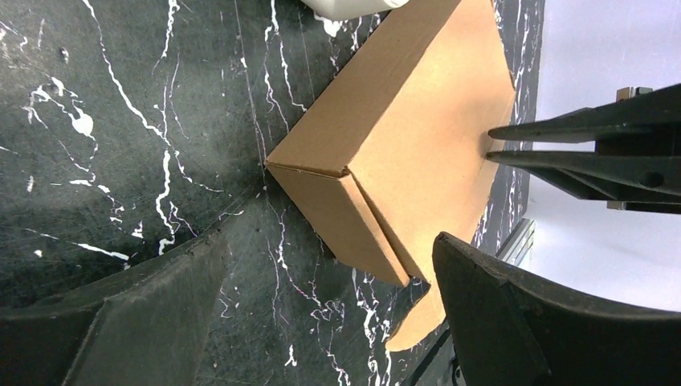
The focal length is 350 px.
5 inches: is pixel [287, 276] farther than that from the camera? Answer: yep
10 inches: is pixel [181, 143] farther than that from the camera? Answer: nope
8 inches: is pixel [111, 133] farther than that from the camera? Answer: nope
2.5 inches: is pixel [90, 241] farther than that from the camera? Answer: yep
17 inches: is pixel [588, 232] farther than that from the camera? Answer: yep
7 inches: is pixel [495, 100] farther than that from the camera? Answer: yep
